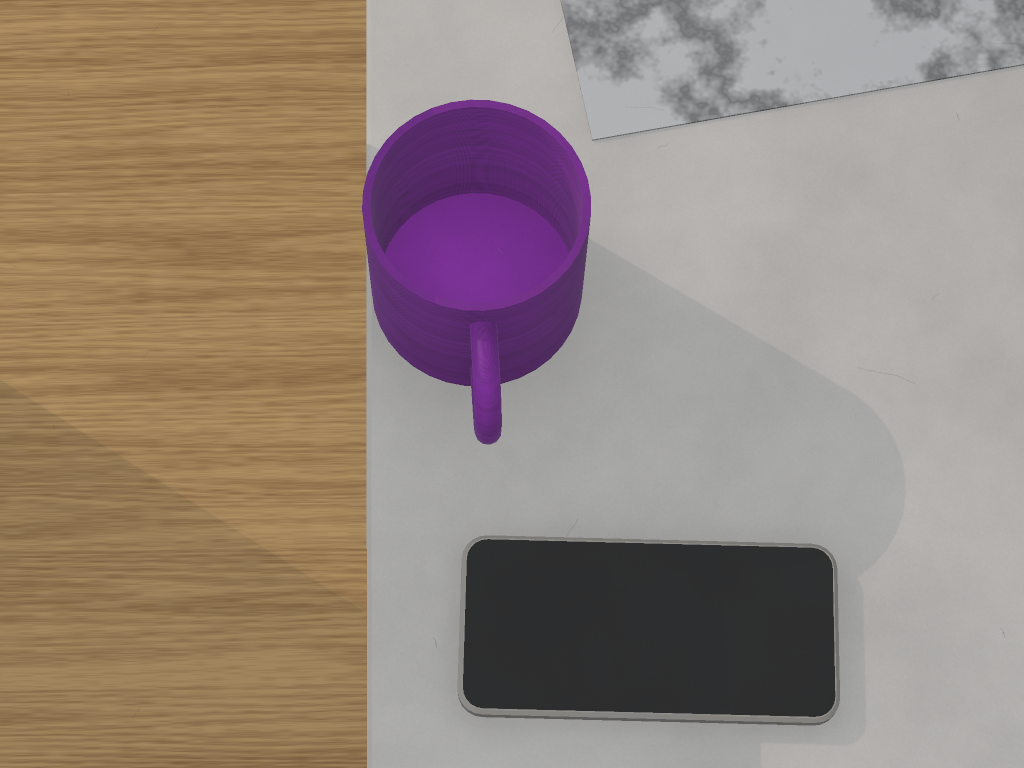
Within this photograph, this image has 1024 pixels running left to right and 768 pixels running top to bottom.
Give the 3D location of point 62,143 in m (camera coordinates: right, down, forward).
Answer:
(-0.367, -0.196, 1.973)

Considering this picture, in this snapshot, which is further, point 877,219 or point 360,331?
point 360,331

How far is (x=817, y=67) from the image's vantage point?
3.237 feet

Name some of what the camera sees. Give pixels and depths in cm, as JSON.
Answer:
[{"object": "phone", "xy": [649, 630], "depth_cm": 90.2}]

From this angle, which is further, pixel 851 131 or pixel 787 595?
pixel 851 131

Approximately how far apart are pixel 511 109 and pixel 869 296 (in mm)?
170

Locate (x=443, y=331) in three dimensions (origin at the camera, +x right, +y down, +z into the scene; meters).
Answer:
(-0.025, -0.019, 0.888)

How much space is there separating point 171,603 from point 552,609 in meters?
0.987

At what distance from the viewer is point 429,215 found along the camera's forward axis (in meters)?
0.960

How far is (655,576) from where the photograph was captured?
0.909 metres

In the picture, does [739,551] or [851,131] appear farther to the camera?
[851,131]

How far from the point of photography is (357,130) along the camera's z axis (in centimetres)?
198.0

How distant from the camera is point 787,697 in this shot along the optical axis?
2.935ft

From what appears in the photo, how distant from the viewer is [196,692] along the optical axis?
1827 millimetres

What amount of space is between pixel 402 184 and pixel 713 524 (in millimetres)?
176

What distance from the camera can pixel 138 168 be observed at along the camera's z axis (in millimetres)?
1966

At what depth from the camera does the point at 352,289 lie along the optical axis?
1.934m

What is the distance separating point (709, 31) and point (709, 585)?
236 millimetres
